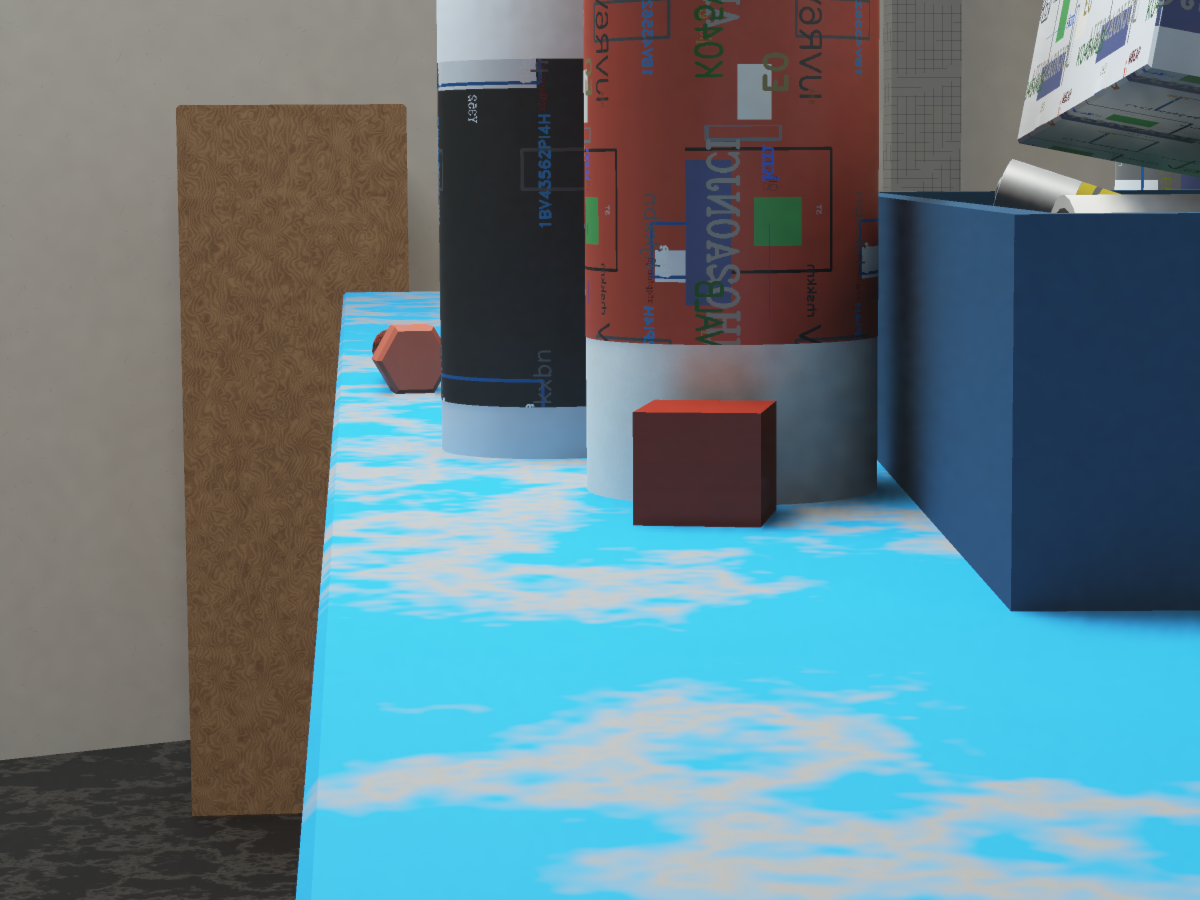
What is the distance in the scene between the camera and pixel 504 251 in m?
0.785

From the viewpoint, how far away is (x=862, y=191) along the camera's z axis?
0.689 meters

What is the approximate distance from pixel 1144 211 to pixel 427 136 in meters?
3.681

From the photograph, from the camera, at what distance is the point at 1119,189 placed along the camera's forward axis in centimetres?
91.4

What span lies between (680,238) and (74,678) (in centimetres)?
350.7

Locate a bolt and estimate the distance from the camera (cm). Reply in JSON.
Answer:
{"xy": [409, 358], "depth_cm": 101.3}

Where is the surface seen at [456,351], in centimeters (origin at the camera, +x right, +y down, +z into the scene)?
(-4.2, -2.9, 79.9)

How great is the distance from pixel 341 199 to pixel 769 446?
9.763 feet

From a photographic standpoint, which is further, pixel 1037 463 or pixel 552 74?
pixel 552 74

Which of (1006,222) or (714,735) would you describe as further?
(1006,222)

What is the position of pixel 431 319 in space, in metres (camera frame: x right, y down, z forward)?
(-0.092, -0.071, 1.497)

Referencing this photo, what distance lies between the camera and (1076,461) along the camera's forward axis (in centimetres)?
51.5

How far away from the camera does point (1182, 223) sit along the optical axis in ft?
1.674

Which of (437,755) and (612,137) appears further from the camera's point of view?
(612,137)

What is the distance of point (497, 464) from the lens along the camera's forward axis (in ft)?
2.546

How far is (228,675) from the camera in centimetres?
364.0

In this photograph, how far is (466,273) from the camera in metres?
0.793

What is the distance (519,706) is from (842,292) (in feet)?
0.905
